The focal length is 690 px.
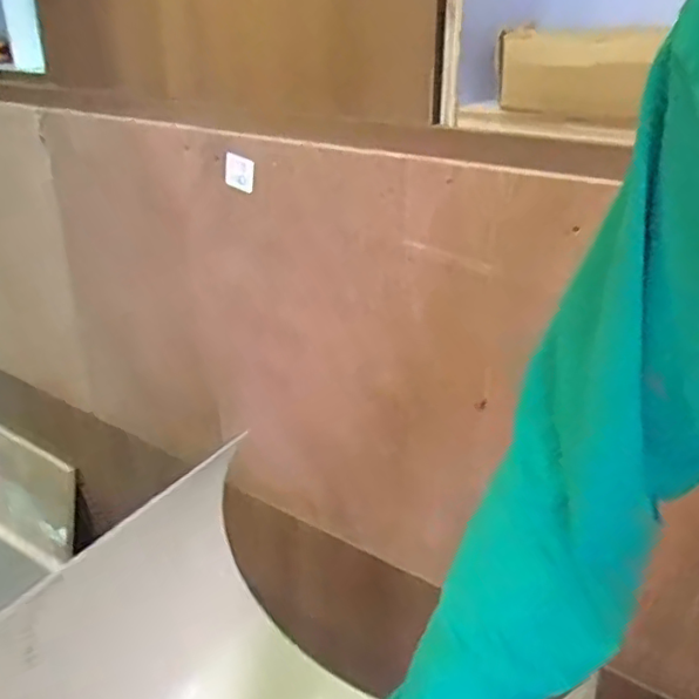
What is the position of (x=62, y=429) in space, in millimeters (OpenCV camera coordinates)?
(-610, 171, 1475)

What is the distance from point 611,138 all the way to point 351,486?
55.7cm

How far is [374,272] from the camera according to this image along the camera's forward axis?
80.9cm

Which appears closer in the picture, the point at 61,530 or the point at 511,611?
the point at 511,611

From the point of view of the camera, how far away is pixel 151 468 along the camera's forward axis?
1551 mm

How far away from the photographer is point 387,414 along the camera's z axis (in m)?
0.912

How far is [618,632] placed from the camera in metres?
0.394

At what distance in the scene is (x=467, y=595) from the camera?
0.418 meters

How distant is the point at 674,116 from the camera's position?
260mm

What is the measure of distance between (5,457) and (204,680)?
1.062 metres

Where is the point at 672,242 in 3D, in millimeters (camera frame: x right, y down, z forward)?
(128, -42, 274)

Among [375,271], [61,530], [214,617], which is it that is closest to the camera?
[214,617]

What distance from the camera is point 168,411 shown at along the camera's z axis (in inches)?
42.50

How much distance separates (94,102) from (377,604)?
34.38 inches

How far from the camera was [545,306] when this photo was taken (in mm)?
704

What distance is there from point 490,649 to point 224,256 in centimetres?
64.5

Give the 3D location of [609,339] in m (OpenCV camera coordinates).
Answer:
(0.121, -0.005, 0.323)

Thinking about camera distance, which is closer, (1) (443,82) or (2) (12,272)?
(1) (443,82)

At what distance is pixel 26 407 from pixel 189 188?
77.4 cm

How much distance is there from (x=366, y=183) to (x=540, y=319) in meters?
0.233

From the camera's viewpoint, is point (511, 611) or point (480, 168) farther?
point (480, 168)

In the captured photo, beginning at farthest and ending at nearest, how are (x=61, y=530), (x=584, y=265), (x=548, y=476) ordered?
(x=61, y=530) → (x=548, y=476) → (x=584, y=265)

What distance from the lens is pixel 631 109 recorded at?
59.6 cm
